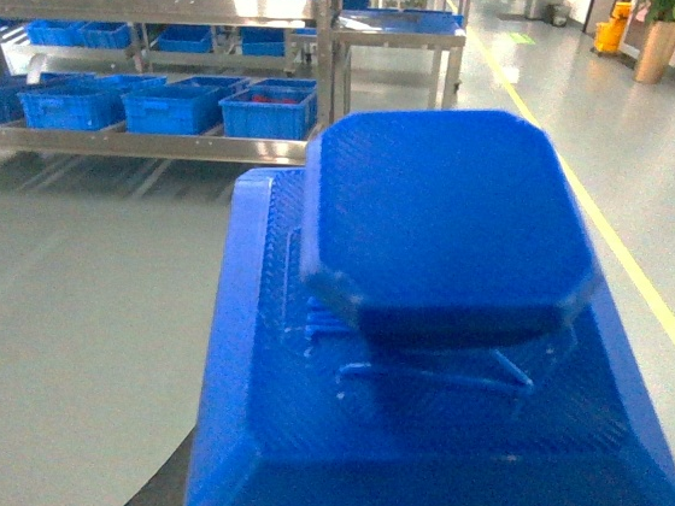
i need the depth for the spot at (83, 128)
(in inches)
83.2 in
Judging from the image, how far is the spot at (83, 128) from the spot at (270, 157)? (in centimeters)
81.2 cm
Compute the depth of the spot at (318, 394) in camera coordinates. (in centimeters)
6.3 cm
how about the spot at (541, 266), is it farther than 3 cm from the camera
Yep
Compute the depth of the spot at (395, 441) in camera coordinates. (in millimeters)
60 mm
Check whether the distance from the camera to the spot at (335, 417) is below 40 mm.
Nope
